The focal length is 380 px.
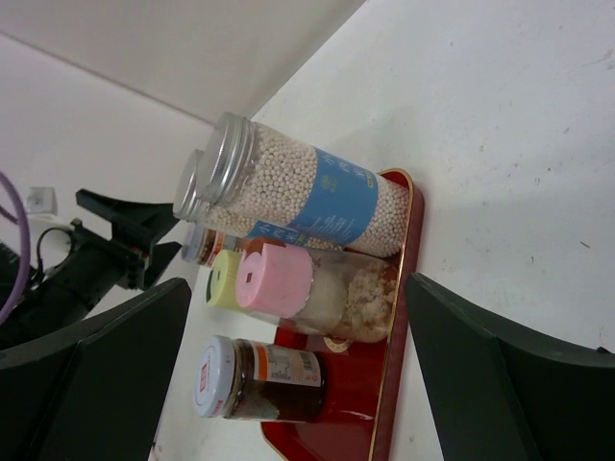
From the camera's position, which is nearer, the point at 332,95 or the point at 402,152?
the point at 402,152

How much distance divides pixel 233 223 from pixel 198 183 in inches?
2.67

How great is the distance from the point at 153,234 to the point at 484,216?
0.349 meters

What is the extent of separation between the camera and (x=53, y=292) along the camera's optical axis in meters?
0.378

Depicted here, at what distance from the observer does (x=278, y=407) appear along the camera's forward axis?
290mm

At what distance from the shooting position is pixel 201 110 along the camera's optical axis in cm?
87.9

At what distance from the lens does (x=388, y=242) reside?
273 millimetres

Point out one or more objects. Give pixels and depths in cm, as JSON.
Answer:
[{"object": "pink-lidded jar", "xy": [273, 279], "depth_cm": 22.5}, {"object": "yellow-lidded jar", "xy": [226, 277], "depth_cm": 28.2}]

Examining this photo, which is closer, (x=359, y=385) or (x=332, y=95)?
(x=359, y=385)

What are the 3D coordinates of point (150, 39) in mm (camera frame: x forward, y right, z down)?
(668, -283, -347)

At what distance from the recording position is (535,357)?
65mm

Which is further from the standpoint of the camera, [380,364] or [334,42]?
[334,42]

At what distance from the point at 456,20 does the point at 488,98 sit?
0.098 metres

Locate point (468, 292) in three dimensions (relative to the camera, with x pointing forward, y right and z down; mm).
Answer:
(225, 95, 35)

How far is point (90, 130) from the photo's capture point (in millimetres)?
803

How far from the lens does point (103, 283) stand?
0.415 m

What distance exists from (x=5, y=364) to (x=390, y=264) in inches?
9.62

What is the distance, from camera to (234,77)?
73.1 centimetres
